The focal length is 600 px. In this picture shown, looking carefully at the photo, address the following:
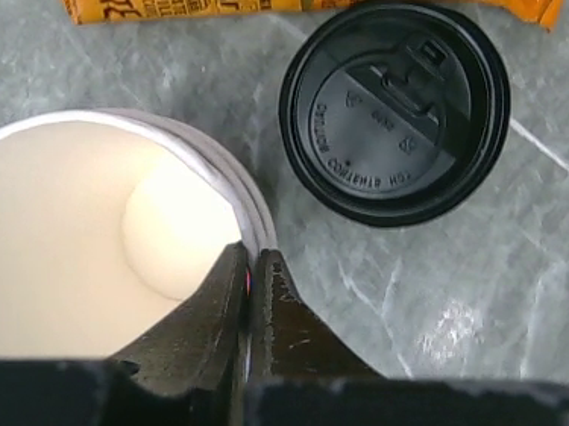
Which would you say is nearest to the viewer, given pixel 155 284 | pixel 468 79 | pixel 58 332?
pixel 58 332

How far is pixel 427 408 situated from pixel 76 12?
0.850 ft

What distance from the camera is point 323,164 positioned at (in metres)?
0.26

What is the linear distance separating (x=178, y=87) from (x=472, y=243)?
160 millimetres

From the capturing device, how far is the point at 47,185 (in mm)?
177

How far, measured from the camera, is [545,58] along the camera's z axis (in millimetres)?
273

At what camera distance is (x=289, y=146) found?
24.4cm

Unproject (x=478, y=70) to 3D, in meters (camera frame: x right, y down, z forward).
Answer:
(0.080, -0.059, 0.241)

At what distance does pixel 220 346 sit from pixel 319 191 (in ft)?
0.55

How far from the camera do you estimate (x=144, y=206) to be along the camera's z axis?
218mm

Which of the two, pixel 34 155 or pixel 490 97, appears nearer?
pixel 34 155

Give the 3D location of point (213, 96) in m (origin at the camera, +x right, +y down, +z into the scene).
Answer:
(-0.034, -0.056, 0.284)

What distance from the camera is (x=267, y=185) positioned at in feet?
0.94

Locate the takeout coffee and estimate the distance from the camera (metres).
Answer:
(395, 109), 0.249 metres

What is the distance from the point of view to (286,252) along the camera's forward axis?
0.29 meters

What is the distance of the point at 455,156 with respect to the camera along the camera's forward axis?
257 mm

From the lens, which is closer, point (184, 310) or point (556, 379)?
point (184, 310)

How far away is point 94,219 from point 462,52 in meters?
0.16
